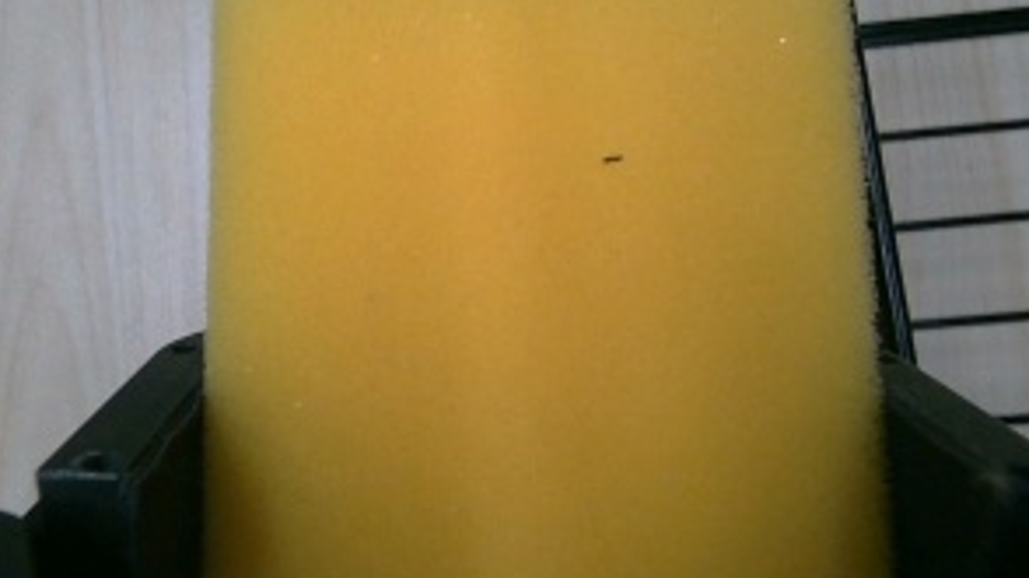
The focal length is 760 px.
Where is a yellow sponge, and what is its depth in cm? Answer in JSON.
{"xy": [544, 492], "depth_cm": 6.7}
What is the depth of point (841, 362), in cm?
6.8
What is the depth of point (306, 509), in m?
0.067
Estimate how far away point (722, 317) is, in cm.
6.8
